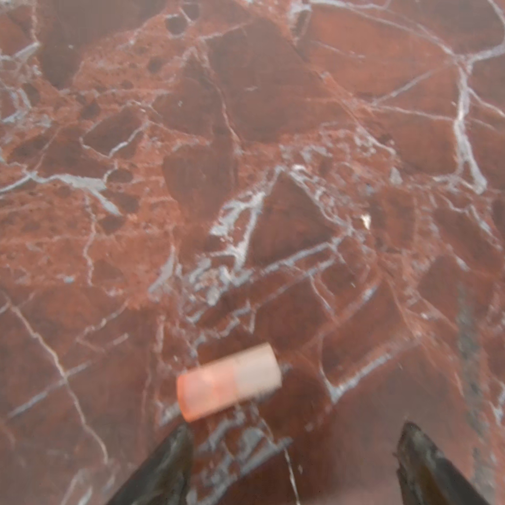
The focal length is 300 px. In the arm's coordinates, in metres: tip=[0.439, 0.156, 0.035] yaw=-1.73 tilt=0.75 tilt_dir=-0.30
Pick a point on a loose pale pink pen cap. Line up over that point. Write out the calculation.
Loose pale pink pen cap: at (229, 382)
Where the gripper would land: (281, 420)
Gap right in the image ≈ -0.020 m
Gap up in the image ≈ 0.014 m
Image right, in the arm's axes = (cos(yaw), sin(yaw)) = (cos(-1.73), sin(-1.73)) = (-0.159, -0.987)
Image up, in the arm's axes = (-sin(yaw), cos(yaw)) = (0.987, -0.159)
Move = gap right × image right + gap up × image up = -0.020 × (-0.159, -0.987) + 0.014 × (0.987, -0.159) = (0.017, 0.018) m
Target = tip + move = (0.439, 0.156) + (0.017, 0.018) = (0.456, 0.174) m
Distance to move = √(0.017² + 0.018²) = 0.025 m
Already lined up (within 0.02 m)? 0.025 ≥ 0.02, so no
